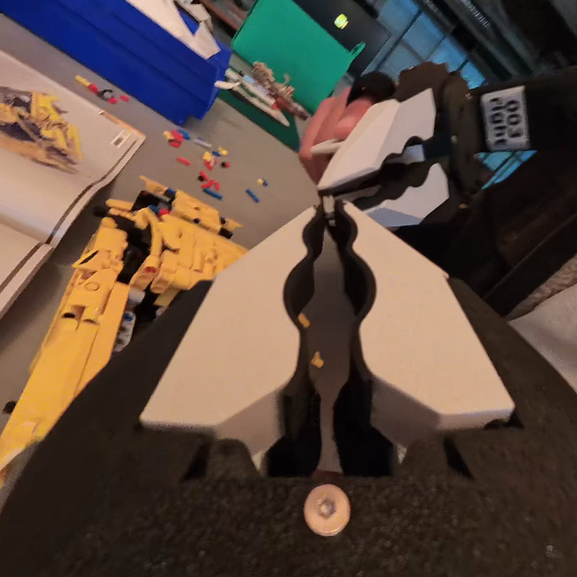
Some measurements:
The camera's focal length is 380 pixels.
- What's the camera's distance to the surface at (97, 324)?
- Around 7.7 in.
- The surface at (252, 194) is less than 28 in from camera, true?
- Yes.
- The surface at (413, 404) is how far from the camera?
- Around 2.7 in.
